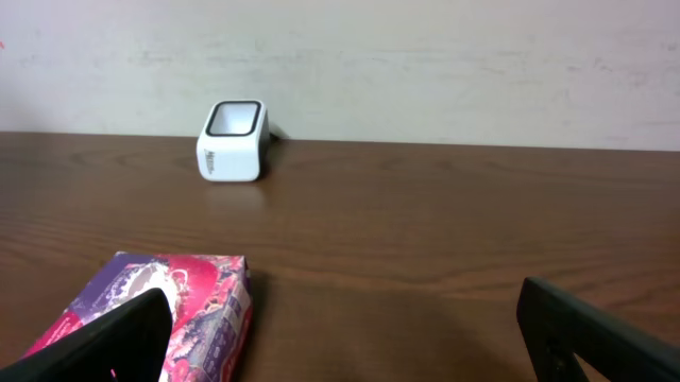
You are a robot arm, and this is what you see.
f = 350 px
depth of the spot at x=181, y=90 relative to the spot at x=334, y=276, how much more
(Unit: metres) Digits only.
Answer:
0.274
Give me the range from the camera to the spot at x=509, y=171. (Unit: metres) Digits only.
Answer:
0.503
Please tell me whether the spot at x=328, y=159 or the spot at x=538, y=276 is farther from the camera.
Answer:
spot at x=328, y=159
